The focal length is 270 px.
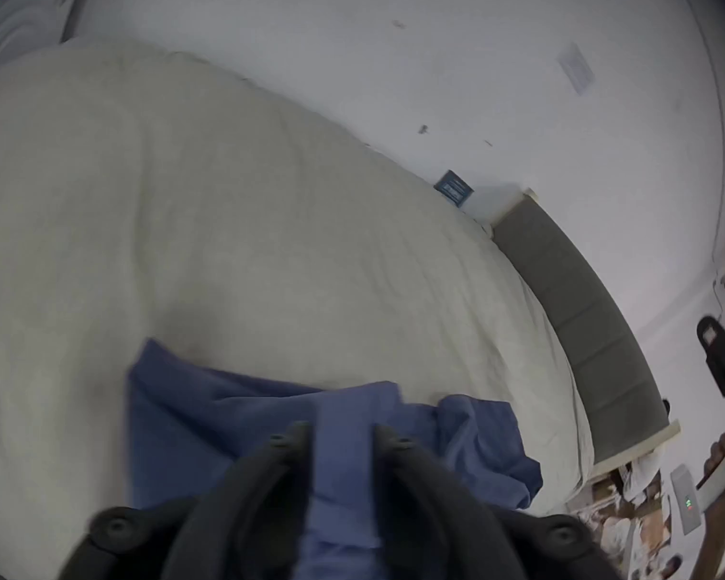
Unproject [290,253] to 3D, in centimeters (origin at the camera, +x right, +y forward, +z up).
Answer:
(-8.0, 29.6, 4.1)

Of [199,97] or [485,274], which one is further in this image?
[485,274]

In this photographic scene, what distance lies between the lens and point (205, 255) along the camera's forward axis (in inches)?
8.68

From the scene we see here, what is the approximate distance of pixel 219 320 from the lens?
7.74 inches

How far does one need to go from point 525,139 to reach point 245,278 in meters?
1.338

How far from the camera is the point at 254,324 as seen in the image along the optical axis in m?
0.216

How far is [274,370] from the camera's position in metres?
0.204

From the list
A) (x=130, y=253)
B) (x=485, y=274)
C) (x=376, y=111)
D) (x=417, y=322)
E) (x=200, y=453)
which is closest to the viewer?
(x=200, y=453)

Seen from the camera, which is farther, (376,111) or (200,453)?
(376,111)

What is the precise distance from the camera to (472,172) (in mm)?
1123

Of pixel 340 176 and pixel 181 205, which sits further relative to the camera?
pixel 340 176

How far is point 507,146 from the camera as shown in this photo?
102.3 cm

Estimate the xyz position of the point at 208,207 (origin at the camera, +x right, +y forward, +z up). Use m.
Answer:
(-0.163, 0.254, 0.091)

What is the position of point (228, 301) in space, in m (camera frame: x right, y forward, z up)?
(-0.113, 0.212, -0.009)

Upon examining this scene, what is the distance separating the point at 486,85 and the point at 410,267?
960 millimetres

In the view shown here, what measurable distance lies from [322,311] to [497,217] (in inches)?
49.21

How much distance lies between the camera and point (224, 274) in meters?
0.223

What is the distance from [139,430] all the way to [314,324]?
179 millimetres

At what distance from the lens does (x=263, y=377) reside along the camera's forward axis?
19.4 centimetres

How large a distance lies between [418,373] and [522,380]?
1.161 feet

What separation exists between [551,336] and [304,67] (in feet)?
4.110

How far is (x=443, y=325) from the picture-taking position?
42.2 cm

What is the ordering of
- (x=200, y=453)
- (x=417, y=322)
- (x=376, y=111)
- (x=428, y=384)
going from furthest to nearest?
(x=376, y=111) → (x=417, y=322) → (x=428, y=384) → (x=200, y=453)
